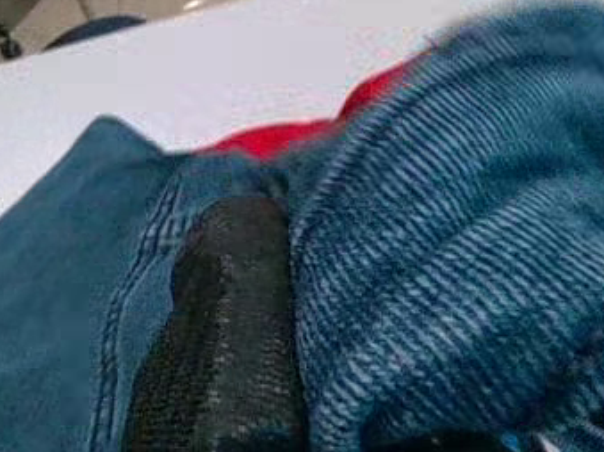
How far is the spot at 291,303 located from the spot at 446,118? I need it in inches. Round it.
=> Approx. 1 inch.
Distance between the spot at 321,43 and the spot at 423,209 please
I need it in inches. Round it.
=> Approx. 16 inches.
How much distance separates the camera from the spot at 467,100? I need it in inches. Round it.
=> Approx. 3 inches.
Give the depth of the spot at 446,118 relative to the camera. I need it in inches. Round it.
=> Approx. 3 inches.
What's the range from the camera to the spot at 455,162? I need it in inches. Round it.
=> Approx. 3 inches.
